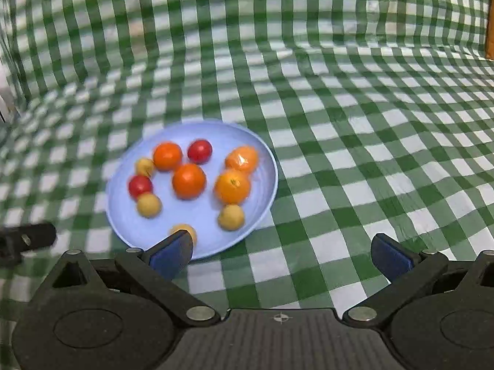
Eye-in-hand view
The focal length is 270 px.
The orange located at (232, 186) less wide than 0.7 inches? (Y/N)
N.
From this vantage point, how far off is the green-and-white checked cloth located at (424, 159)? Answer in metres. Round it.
0.34
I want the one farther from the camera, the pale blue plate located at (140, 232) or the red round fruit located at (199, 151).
red round fruit
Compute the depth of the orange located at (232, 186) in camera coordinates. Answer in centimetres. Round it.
27
